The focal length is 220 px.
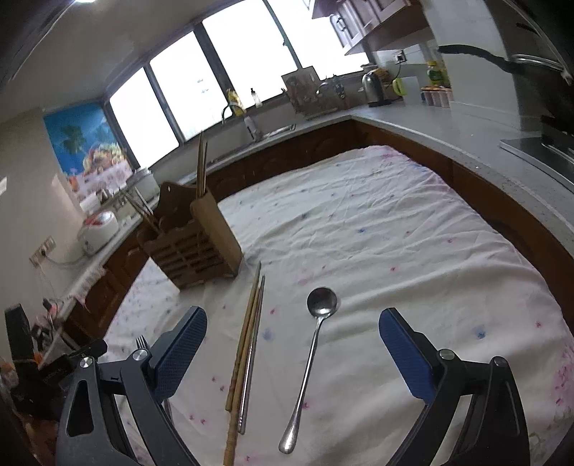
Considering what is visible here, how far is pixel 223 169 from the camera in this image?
131.7 centimetres

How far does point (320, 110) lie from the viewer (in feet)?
4.61

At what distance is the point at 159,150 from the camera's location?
1.87m

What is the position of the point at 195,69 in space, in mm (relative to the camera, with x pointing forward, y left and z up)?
(1409, 887, 1635)

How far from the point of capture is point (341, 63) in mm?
1396

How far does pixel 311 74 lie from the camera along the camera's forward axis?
4.161 feet

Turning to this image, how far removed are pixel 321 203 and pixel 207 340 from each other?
1.048ft

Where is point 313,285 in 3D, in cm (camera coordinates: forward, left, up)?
(27.3, -2.8, -5.1)

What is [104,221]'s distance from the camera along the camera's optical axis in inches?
41.73

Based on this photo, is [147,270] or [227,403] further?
[147,270]

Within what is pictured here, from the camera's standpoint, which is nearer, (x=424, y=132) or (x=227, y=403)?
(x=227, y=403)

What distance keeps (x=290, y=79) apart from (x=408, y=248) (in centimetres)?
158.9

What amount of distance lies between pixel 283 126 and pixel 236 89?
583 mm

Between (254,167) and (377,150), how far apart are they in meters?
0.94

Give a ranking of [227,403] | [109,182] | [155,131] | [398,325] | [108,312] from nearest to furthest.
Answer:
[398,325], [227,403], [108,312], [109,182], [155,131]

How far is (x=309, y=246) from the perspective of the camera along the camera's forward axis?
34.1 cm

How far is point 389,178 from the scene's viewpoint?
1.341ft

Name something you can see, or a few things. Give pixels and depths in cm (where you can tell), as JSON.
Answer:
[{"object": "grey counter", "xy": [448, 125], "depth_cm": 43.1}, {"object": "sink", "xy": [273, 132]}, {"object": "kettle", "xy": [373, 88], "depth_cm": 100.8}, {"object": "black pan", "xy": [520, 64]}, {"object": "steel spoon", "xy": [308, 358], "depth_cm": 19.7}]
